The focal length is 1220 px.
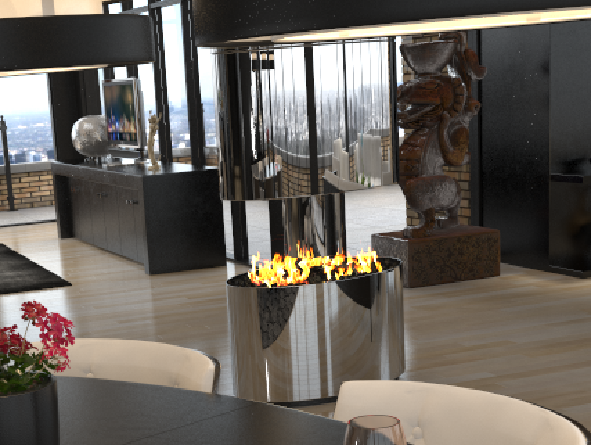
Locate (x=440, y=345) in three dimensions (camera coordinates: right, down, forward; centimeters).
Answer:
(73, 63, 626)

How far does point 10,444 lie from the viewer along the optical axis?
6.10ft

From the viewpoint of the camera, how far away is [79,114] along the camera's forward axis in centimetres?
1338

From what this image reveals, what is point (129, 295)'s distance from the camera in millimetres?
8331

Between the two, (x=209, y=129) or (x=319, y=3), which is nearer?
(x=319, y=3)

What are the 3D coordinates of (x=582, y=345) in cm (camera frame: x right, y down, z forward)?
(139, 61, 609)

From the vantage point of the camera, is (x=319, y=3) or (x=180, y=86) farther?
(x=180, y=86)

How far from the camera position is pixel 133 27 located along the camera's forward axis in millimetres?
1749

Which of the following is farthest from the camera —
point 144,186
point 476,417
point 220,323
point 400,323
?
point 144,186

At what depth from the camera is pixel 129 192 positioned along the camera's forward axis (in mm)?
9761

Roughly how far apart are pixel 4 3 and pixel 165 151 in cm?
943

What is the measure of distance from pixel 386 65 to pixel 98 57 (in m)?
3.75

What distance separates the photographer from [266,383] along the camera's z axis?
5196mm

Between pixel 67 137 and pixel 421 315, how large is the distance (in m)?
7.28

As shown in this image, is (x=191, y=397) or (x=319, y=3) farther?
(x=191, y=397)

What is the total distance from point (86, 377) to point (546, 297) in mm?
5103

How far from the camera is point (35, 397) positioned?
187 centimetres

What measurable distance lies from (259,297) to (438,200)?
10.2 feet

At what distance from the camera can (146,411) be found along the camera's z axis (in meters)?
2.36

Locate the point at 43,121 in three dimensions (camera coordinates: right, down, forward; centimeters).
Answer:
(-274, -110, 1343)

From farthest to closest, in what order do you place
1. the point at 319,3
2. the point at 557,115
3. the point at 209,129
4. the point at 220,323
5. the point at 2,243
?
the point at 2,243, the point at 209,129, the point at 557,115, the point at 220,323, the point at 319,3

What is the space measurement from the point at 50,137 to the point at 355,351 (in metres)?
8.82

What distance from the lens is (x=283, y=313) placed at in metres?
5.15
